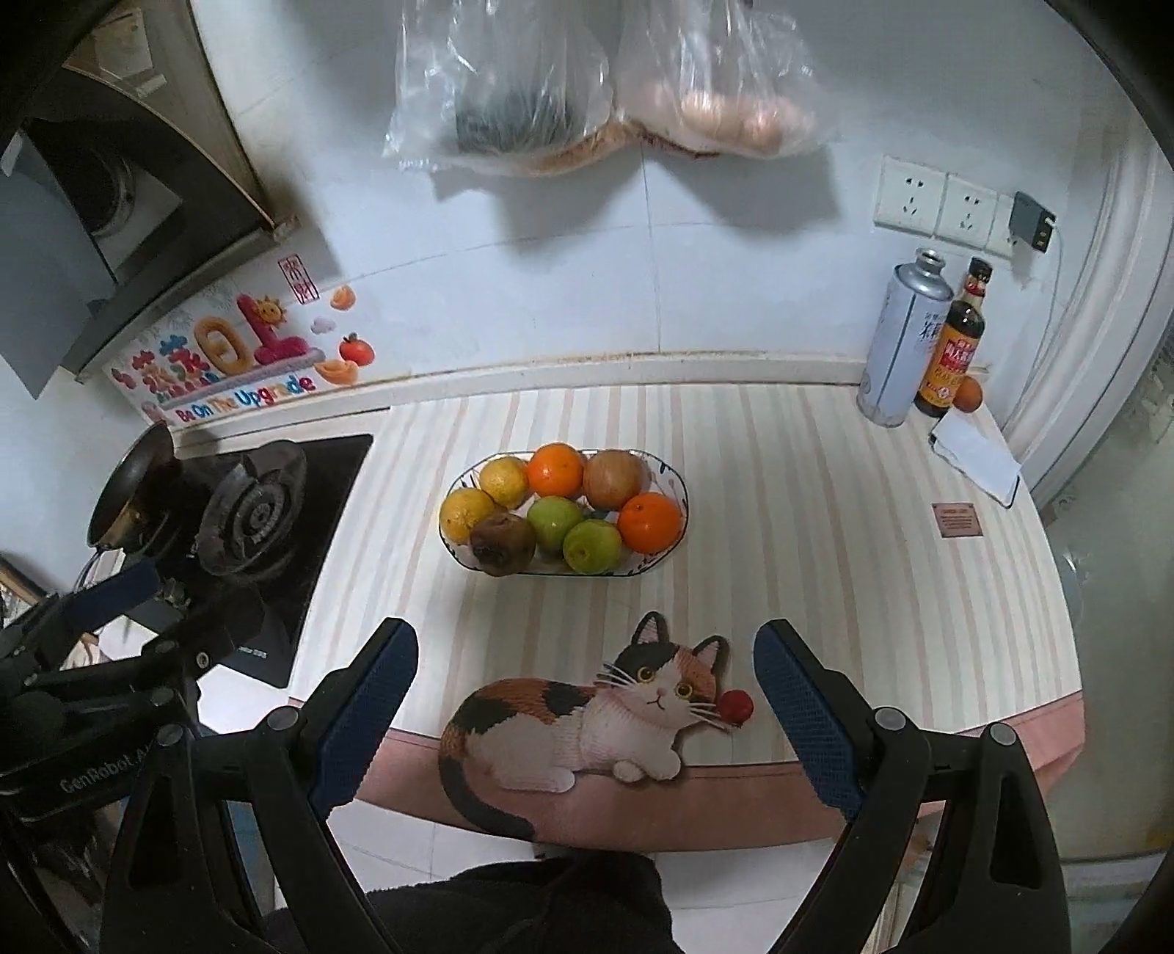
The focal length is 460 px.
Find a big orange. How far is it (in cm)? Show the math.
Location: (650, 518)
Edge pixels: (620, 535), (679, 510)
Apparent size = √((679 − 620)² + (535 − 510)²) = 64 px
True size ≈ 6.2 cm
Distance from the camera = focal length × true size ÷ apparent size = 460 × 6.2 ÷ 64 = 44.6 cm
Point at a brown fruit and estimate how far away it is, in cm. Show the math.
Location: (613, 475)
Edge pixels: (582, 480), (648, 480)
Apparent size = 648 − 582 = 66 px
True size ≈ 6.8 cm
Distance from the camera = focal length × true size ÷ apparent size = 460 × 6.8 ÷ 66 = 47.4 cm
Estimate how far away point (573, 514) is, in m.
0.46
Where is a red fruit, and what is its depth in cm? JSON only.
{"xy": [735, 707], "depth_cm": 36.3}
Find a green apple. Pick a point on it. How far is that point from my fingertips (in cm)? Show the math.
Where the fingertips would meet: pixel (588, 624), depth ≈ 12.9 cm
Green apple: pixel (593, 548), depth ≈ 41.8 cm
Forward = object depth − fingertip depth = 41.8 − 12.9 = 28.9 cm
Right of the fingertips ≈ 0.6 cm
Down from the fingertips ≈ 0.9 cm
Straight-line distance = √(forward² + right² + down²) = √(28.9² + 0.6² + 0.9²) = 28.9 cm
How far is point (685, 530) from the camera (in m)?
0.45
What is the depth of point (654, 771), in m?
0.35
